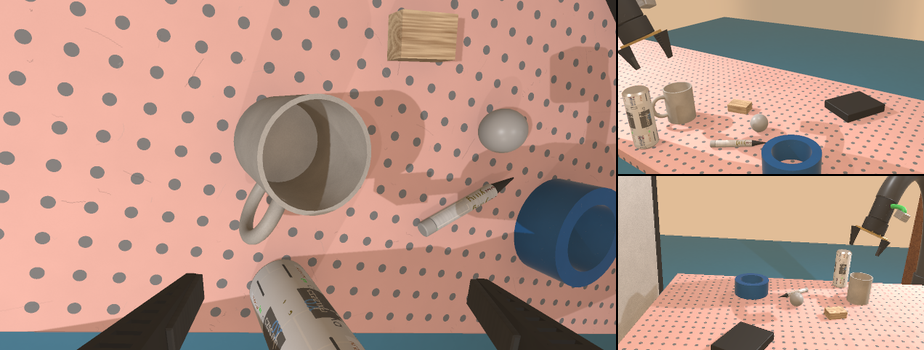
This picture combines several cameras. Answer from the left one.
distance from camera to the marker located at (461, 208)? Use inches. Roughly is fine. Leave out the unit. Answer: 14
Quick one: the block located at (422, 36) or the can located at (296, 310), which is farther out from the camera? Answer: block
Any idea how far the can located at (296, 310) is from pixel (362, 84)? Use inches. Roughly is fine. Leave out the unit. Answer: 7
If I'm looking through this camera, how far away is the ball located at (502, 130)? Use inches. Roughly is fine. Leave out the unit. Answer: 13
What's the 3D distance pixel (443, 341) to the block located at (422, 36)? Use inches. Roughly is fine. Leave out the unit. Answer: 69
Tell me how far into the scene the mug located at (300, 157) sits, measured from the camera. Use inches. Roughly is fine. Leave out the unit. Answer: 11
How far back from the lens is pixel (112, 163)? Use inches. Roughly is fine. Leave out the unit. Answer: 10
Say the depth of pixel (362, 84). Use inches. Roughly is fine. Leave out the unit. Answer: 12
